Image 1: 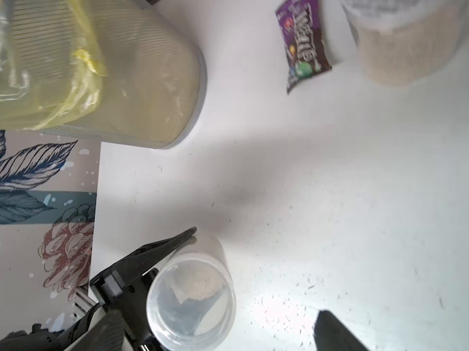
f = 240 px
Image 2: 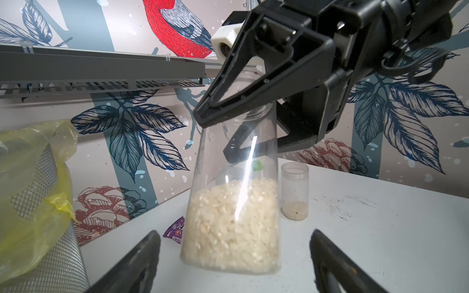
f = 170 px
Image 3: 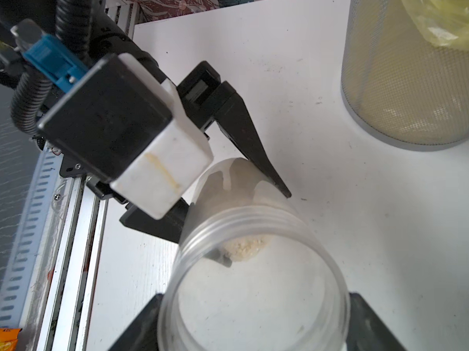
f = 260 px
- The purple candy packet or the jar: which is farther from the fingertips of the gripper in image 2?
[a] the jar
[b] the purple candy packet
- b
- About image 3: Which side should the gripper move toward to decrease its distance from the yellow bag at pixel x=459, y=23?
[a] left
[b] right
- b
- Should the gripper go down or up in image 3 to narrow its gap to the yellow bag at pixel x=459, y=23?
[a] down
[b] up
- b
